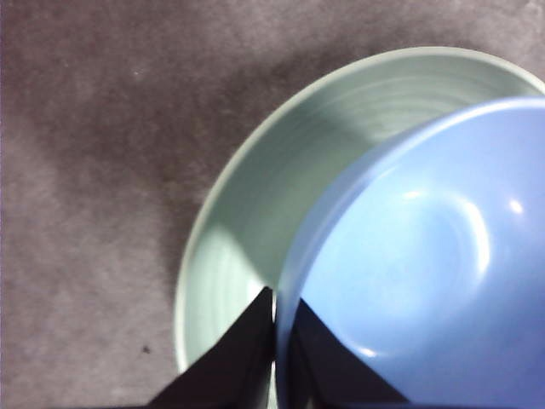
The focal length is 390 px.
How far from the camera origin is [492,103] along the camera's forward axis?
10.0 centimetres

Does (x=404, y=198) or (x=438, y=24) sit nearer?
(x=404, y=198)

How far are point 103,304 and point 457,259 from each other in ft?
0.47

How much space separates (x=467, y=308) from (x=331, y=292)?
0.06 meters

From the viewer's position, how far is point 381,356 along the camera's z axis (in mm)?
155

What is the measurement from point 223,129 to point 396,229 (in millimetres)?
77

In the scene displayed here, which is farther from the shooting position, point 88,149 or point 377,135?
point 377,135

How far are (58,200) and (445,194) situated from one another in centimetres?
14.2

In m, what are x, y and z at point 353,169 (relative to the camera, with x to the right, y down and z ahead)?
(0.020, -0.010, 0.102)

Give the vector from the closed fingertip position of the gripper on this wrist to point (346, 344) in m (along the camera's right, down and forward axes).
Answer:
(0.025, 0.024, 0.026)

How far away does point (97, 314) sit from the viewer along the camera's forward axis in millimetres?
153

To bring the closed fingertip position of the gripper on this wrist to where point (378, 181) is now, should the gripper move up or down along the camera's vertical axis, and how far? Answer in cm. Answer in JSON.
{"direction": "up", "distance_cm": 3.8}

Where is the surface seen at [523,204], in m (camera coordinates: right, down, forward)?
(0.089, 0.000, 0.142)

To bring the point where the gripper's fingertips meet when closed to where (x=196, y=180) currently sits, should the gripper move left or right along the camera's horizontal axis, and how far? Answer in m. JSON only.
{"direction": "left", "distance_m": 0.034}

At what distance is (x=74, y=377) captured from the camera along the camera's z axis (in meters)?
0.15

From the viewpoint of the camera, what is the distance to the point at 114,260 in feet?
0.49

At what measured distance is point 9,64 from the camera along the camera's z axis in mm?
132

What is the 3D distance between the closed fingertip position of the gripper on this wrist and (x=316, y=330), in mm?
32

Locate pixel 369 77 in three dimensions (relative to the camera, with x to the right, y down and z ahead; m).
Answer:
(0.033, -0.047, 0.143)

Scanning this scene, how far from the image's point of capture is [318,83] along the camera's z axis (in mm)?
137

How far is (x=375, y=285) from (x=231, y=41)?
10.9 centimetres

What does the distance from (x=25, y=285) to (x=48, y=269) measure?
10 millimetres

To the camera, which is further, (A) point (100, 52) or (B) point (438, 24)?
(B) point (438, 24)

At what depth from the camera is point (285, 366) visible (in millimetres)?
97

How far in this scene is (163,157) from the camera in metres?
0.15
